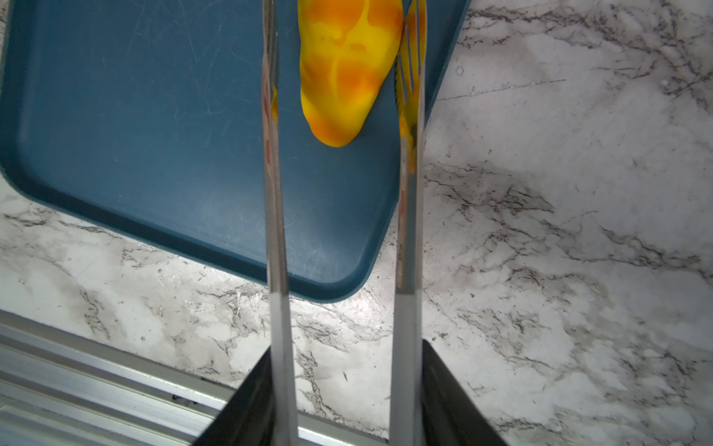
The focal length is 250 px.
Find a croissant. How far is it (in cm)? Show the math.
Position in the image: (347, 70)
Opposite edges: (300, 73), (388, 73)
Size in the image = 388 - 300 = 88 px
True size ~ 5.1 cm
Depth = focal length * true size / size in the image = 250 * 5.1 / 88 = 14.5 cm
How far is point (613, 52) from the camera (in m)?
0.17
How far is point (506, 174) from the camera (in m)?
0.18
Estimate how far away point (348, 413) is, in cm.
21.0
